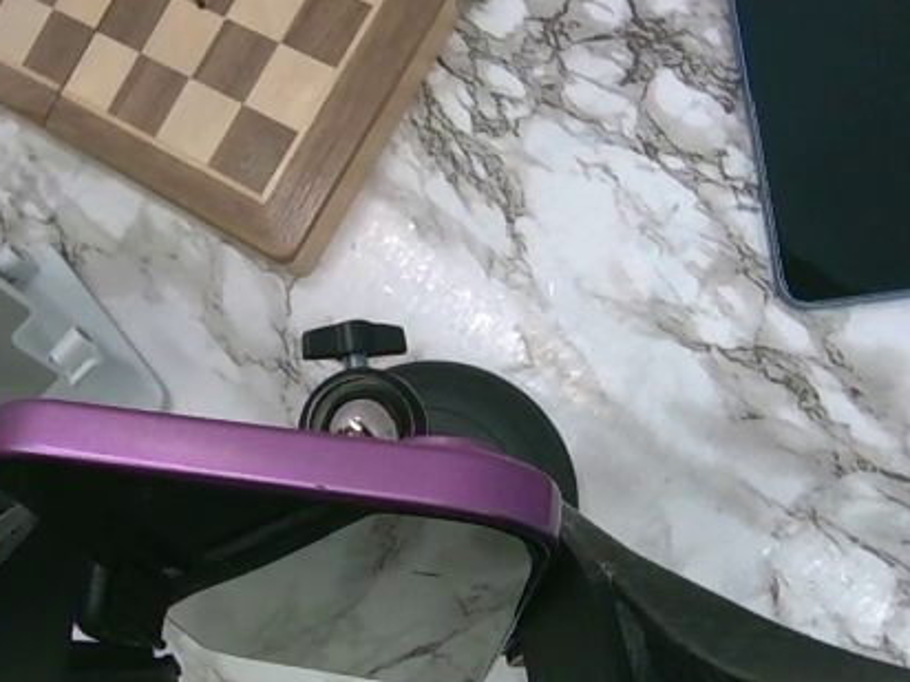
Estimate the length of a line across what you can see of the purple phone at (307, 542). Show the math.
Real size ≈ 7.3 cm
Opposite edges: (17, 498), (537, 577)
Size in the image = sqrt((537 - 17)^2 + (577 - 498)^2) = 526 px
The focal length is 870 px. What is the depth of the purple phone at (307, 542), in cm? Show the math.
Distance = focal length * real size / size in the image = 870 * 7.3 / 526 = 12.1 cm
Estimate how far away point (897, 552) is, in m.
0.304
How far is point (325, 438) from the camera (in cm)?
10.6
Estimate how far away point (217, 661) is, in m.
0.373
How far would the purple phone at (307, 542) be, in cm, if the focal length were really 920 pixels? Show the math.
Distance = focal length * real size / size in the image = 920 * 7.3 / 526 = 12.8 cm
